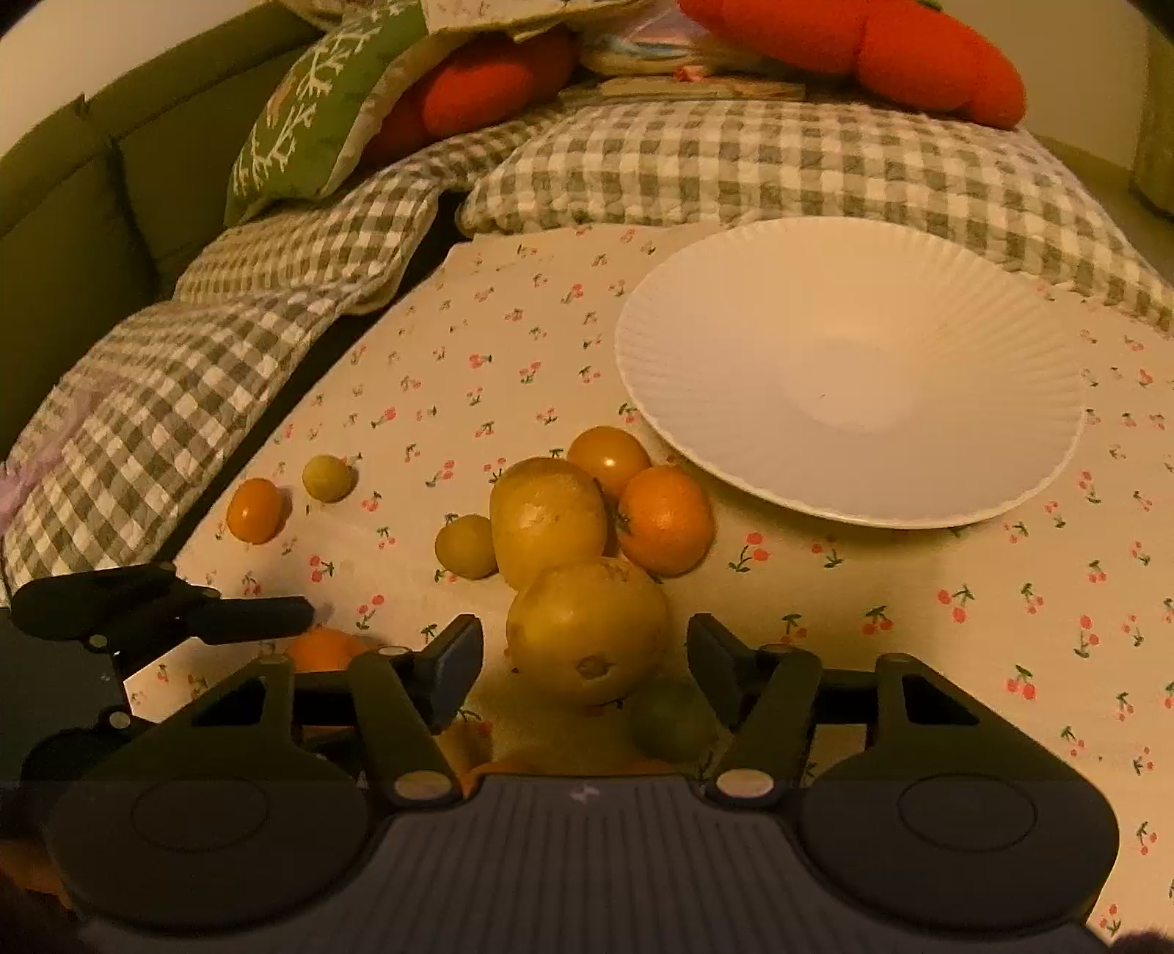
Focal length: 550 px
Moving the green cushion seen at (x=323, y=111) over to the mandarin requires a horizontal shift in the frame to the right.
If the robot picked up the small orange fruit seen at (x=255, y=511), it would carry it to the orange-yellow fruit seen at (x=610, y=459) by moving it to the right in the frame.
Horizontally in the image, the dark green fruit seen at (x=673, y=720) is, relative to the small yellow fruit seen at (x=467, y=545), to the right.
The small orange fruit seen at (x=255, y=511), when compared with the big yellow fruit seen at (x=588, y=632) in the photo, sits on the left.
